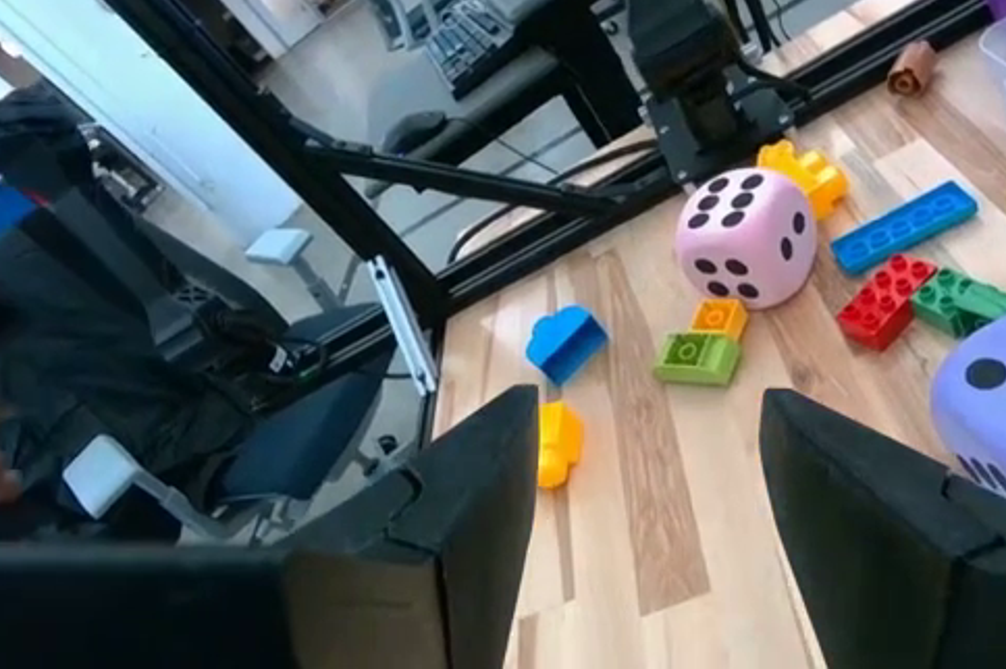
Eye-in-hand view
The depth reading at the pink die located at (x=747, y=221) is 18.5 inches.
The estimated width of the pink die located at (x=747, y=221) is 4.0 inches.
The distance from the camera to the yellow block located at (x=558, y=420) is 19.6 inches.
